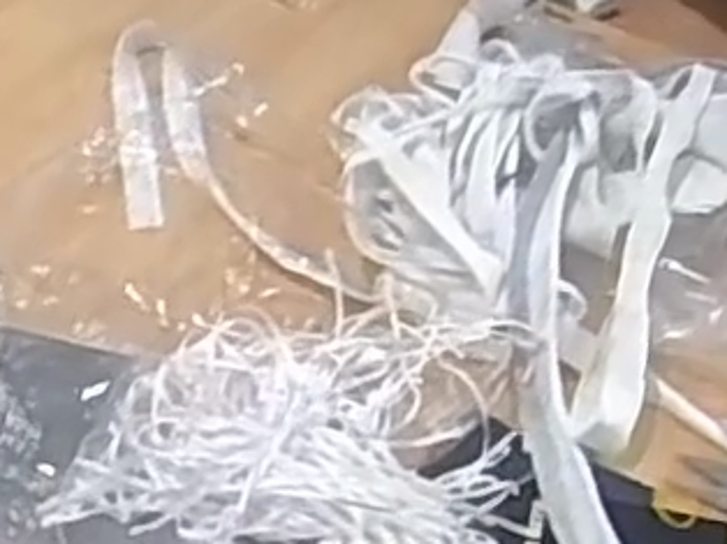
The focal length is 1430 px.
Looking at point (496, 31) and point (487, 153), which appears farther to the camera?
point (496, 31)

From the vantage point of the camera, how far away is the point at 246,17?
85.5 cm

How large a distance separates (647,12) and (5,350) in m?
0.489

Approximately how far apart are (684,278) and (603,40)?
22.0cm

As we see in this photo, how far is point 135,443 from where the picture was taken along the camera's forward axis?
0.635m

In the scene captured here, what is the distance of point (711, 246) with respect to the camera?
69.3 cm

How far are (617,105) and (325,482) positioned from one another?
267 mm

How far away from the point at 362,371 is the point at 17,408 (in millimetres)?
157

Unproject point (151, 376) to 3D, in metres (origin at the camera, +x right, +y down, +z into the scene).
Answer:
(-0.096, 0.047, 0.646)

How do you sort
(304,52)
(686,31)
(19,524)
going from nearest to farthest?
(19,524) → (304,52) → (686,31)

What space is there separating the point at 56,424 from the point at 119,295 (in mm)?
82

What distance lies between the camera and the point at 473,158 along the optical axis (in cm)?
70.9

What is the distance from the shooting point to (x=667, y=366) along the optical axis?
2.206 feet

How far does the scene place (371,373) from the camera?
0.658 metres

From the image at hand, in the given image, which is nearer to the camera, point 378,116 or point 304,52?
point 378,116

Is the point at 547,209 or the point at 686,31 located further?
the point at 686,31

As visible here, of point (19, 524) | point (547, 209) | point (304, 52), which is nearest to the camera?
point (19, 524)

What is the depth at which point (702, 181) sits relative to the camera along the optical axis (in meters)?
0.712

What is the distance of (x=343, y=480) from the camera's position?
60.5cm

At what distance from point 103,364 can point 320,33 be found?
10.50 inches

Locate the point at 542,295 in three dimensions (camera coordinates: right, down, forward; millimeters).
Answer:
(85, 11, 677)

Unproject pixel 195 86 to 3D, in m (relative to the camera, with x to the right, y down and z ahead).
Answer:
(-0.080, -0.088, 0.685)

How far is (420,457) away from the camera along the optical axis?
2.086ft
